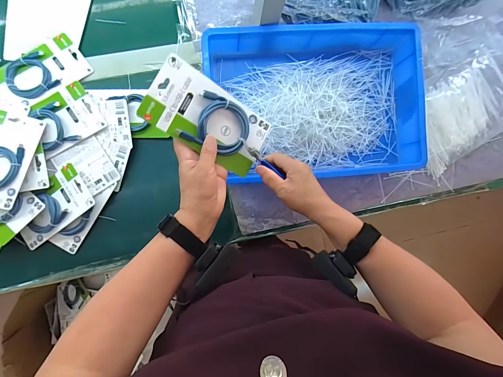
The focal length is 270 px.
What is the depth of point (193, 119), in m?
0.379
